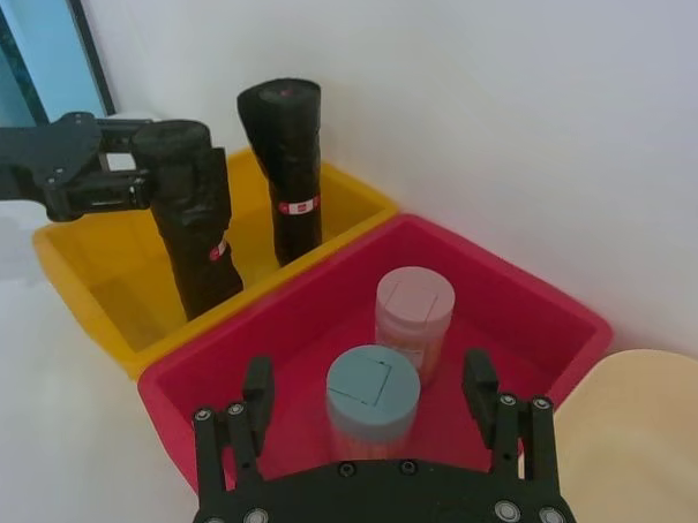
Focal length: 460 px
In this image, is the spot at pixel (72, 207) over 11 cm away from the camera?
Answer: Yep
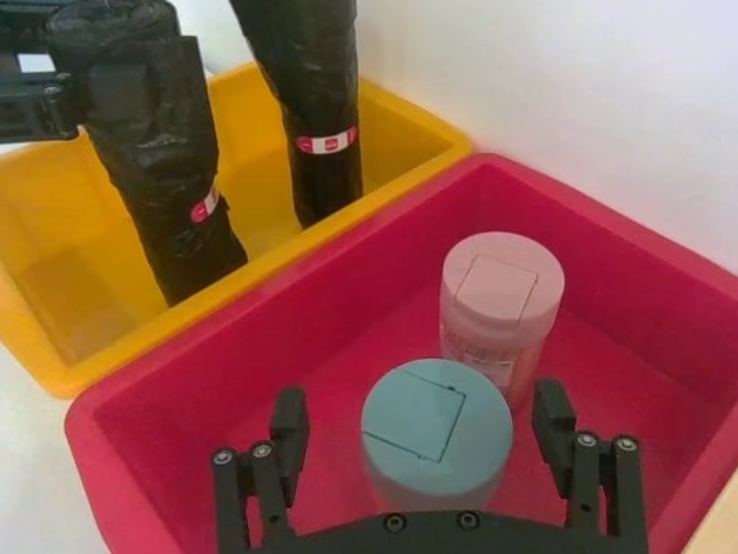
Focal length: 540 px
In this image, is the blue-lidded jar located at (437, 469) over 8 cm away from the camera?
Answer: Yep
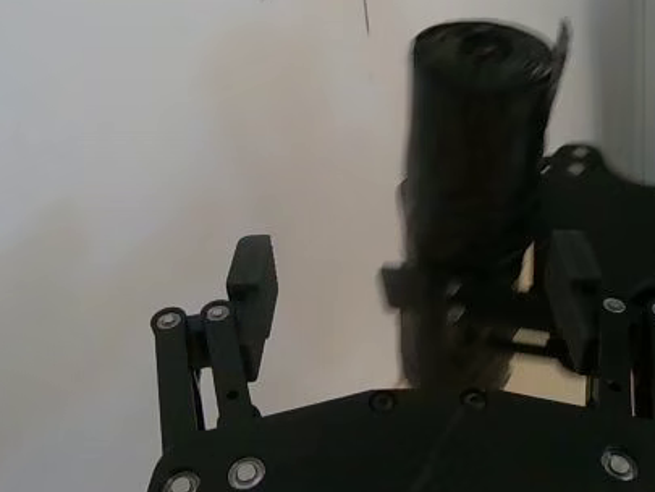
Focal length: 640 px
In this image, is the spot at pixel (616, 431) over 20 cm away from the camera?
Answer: Nope
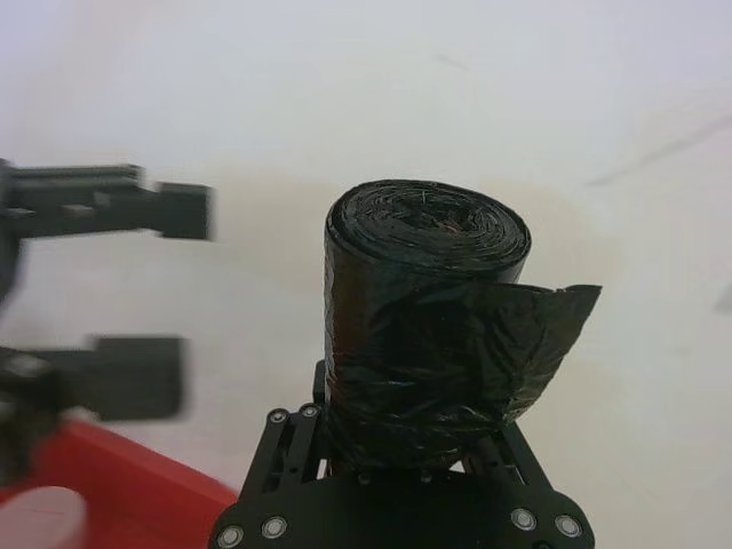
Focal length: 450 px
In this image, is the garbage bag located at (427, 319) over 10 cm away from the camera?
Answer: Nope
